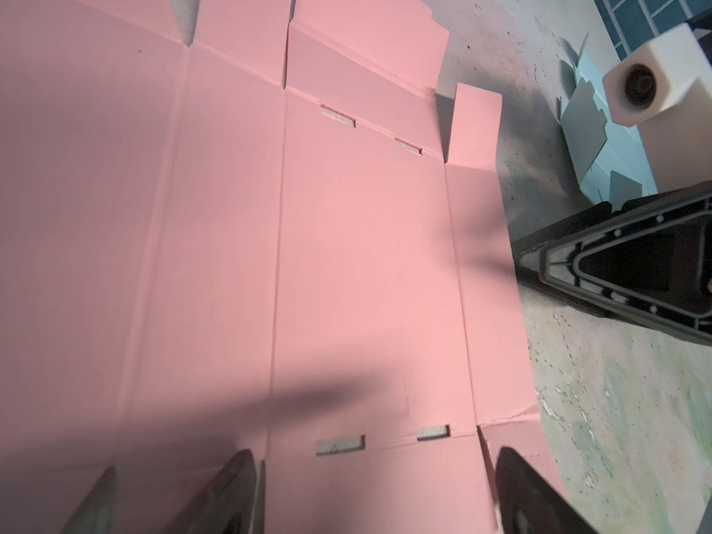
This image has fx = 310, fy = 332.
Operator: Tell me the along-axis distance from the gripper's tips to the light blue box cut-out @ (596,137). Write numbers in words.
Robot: twenty centimetres
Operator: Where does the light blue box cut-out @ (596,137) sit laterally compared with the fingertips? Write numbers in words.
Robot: right: eighteen centimetres
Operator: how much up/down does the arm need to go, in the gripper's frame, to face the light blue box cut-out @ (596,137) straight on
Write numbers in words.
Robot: up: eight centimetres
